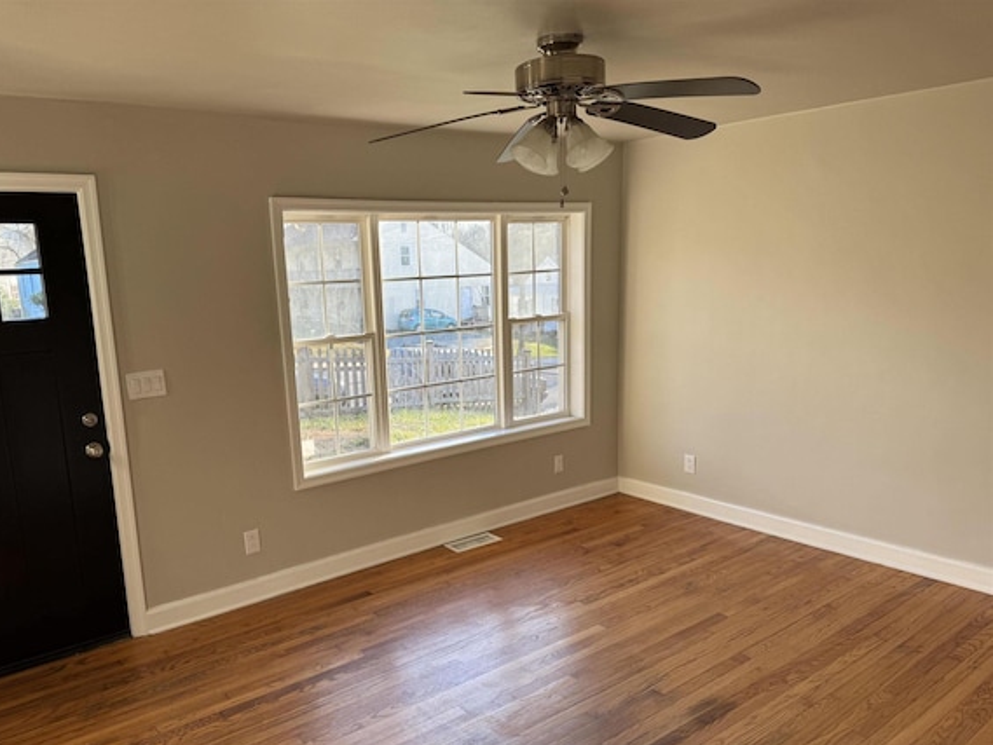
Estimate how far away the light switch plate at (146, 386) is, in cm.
329.5
